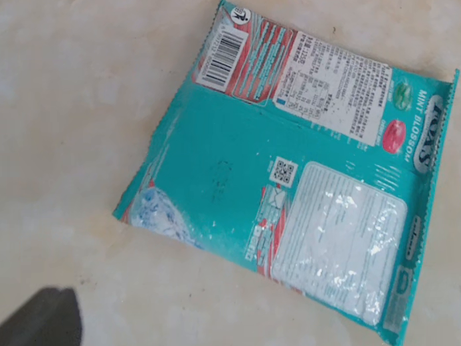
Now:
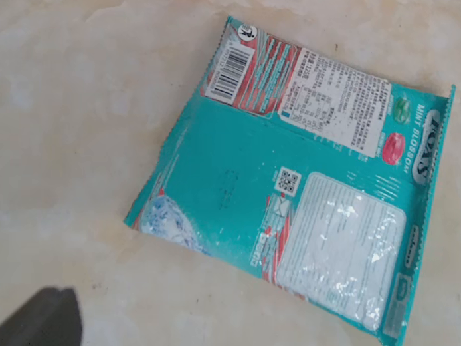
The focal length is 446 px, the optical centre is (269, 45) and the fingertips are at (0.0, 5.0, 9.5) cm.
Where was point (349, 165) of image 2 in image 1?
[348, 154]
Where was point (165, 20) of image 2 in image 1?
[154, 3]
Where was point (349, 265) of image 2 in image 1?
[347, 258]
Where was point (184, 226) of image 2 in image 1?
[175, 219]
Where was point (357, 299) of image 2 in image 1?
[356, 293]
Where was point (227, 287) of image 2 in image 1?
[221, 281]
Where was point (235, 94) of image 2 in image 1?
[228, 81]
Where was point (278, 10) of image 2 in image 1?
out of view
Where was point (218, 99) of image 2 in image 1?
[210, 86]
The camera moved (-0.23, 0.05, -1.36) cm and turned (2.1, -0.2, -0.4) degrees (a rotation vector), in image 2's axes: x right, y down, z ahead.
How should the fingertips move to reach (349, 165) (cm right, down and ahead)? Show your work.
Same point in image 1: (348, 154)
Lens distortion: small
With the camera's turn undone = (348, 154) rotated by (-2.1, 0.2, 0.4) degrees = (350, 172)
Shift in y = 172 - 165 = 7 px, too small to triangulate
Estimated depth ≈ 25.4 cm
Right of the camera ≈ 4.5 cm
Down from the camera ≈ 6.3 cm
From the fingertips = (right, down, depth) - fingertips = (4.5, 6.3, 25.4) - (0.0, 5.0, 9.5) = (4.5, 1.3, 15.9) cm
Between the fingers? no
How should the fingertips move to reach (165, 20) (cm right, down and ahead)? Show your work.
Same point in image 1: (154, 3)
Lens distortion: small
With the camera's turn undone = (154, 3) rotated by (-2.1, 0.2, 0.4) degrees = (156, 19)
Shift in x = 156 - 165 = -9 px, too small to triangulate
Estimated depth ≈ 31.0 cm
Right of the camera = (x - centre x) × depth / focal length = (165 - 269) × 31.0 / 446 = -7.2 cm
Down from the camera = (y - centre y) × depth / focal length = (20 - 45) × 31.0 / 446 = -1.7 cm
From the fingertips = (right, down, depth) - fingertips = (-7.2, -1.7, 31.0) - (0.0, 5.0, 9.5) = (-7.2, -6.7, 21.5) cm
Between the fingers? no
